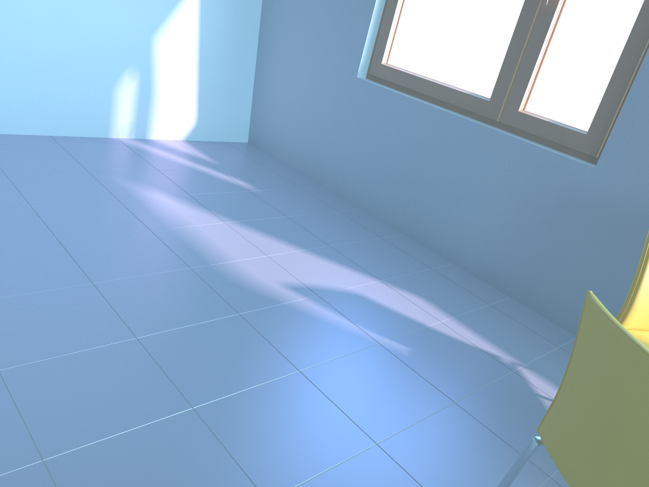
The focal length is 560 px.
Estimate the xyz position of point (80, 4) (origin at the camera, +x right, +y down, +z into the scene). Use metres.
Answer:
(-1.34, -1.31, 3.09)

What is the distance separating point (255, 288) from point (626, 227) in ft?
5.05

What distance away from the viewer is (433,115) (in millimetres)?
2936

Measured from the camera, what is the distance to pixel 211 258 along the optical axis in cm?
237

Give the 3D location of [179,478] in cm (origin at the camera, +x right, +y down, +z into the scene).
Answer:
(-34, 56, 133)

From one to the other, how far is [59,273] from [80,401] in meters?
0.67

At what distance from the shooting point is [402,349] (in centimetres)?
207

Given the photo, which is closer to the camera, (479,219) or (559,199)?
(559,199)

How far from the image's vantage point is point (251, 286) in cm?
224

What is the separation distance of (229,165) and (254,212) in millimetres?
732

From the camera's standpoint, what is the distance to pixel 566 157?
2458mm

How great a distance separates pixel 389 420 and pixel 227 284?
2.80ft

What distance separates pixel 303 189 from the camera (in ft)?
11.4

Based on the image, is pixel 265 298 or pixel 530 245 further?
pixel 530 245

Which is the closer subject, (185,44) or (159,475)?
(159,475)

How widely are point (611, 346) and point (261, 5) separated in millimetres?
3495

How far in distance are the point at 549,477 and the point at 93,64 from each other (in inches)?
121

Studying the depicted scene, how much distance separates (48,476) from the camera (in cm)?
125

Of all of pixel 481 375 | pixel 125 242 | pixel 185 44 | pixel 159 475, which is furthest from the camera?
pixel 185 44

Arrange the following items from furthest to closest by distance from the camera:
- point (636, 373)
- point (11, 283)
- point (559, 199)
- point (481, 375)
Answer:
point (559, 199) > point (481, 375) > point (11, 283) > point (636, 373)

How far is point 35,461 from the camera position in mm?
1279

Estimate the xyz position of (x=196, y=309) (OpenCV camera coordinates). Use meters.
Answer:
(-0.45, 0.23, 1.99)

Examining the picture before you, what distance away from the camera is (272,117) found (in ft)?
12.8
